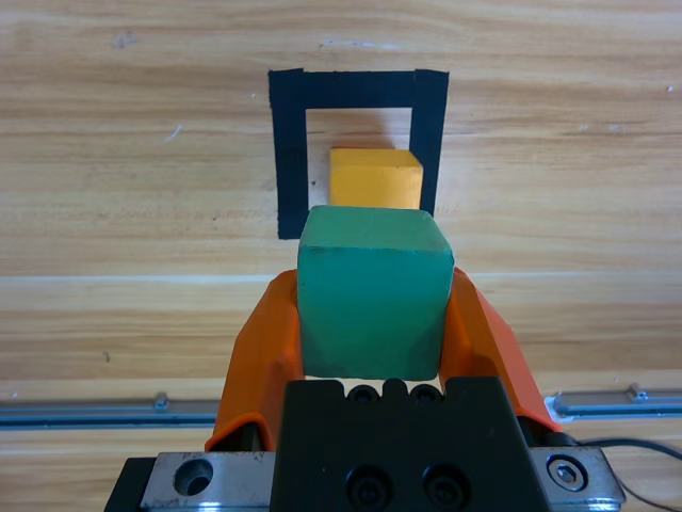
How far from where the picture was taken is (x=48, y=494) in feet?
1.26

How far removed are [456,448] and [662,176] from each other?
29.0 cm

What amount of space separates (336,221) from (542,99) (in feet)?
0.62

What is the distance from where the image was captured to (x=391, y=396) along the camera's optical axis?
0.08 meters

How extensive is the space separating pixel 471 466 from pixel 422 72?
8.82 inches

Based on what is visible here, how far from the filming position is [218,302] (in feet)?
0.98

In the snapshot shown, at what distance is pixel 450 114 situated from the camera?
0.813ft

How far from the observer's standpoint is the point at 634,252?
0.29 metres

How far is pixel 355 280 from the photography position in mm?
111

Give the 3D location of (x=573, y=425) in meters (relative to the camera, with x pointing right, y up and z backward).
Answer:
(0.205, -0.146, -0.364)

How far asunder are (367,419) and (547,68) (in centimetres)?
24.4

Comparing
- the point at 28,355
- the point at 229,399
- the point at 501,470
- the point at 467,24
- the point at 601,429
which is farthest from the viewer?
the point at 601,429

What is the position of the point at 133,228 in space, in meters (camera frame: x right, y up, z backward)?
(-0.135, 0.020, -0.274)

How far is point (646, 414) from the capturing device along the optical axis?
0.34 meters

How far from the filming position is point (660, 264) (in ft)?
0.97

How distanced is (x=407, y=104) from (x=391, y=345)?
0.566 ft

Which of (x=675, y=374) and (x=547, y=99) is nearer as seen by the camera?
(x=547, y=99)

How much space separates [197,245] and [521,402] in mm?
239

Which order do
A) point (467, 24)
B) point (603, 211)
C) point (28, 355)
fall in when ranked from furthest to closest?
point (28, 355) > point (603, 211) > point (467, 24)

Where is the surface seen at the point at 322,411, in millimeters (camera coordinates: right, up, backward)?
(-3, -26, -72)

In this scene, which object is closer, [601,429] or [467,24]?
[467,24]

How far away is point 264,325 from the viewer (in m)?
0.11
